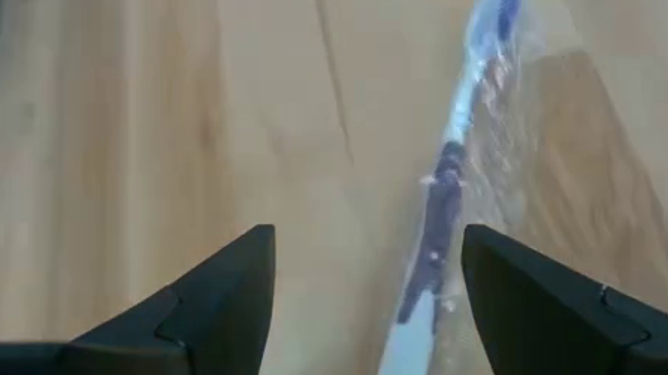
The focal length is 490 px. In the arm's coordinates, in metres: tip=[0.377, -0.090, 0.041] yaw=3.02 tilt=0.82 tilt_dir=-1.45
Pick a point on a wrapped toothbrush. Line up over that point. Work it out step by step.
Wrapped toothbrush: pixel (452, 180)
Where the gripper would land: (405, 286)
Gap right in the image ≈ 0.018 m
Gap up in the image ≈ 0.033 m
Image right, in the arm's axes = (cos(yaw), sin(yaw)) = (cos(3.02), sin(3.02)) = (-0.993, 0.121)
Image up, in the arm's axes = (-sin(yaw), cos(yaw)) = (-0.121, -0.993)
Move = gap right · image right + gap up · image up = 0.018 · (-0.993, 0.121) + 0.033 · (-0.121, -0.993) = (-0.022, -0.031) m
Target = tip + move = (0.377, -0.090) + (-0.022, -0.031) = (0.355, -0.121) m
Distance to move = √((-0.022)² + (-0.031)²) = 0.038 m
Lined up before the move (within 0.02 m)? 0.038 ≥ 0.02, so no
